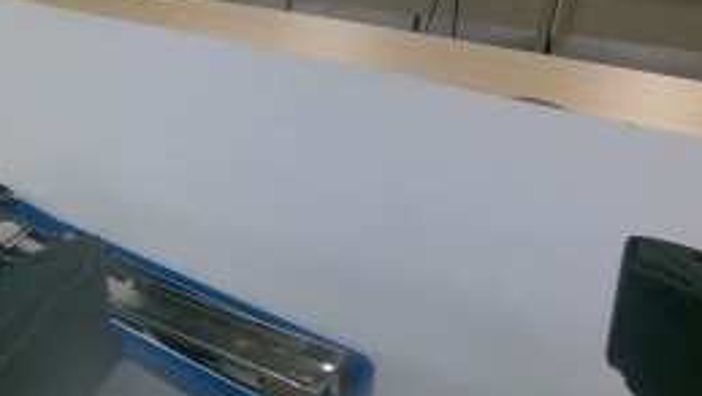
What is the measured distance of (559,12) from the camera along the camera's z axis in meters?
1.345

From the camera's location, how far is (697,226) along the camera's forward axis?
0.755 feet

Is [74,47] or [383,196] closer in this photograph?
[383,196]

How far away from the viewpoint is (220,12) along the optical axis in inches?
17.86

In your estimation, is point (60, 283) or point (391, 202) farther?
point (391, 202)

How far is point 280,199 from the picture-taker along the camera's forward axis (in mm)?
243

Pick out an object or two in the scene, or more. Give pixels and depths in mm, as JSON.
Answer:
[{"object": "stapler", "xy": [180, 313], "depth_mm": 153}]

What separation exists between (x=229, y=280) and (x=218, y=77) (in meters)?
0.156

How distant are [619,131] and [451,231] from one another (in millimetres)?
110

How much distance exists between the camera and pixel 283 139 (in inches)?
10.92

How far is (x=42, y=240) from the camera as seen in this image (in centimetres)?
17.8

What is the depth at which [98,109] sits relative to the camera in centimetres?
30.1

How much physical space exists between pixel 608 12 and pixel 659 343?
1400mm

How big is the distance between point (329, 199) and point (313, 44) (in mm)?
195

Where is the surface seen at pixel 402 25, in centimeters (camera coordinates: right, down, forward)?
(12.2, -41.6, 146.1)

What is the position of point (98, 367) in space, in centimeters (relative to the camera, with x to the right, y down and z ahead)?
(-3.7, 2.5, 8.4)

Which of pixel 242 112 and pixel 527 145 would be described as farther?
pixel 242 112

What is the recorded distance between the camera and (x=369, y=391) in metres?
0.143
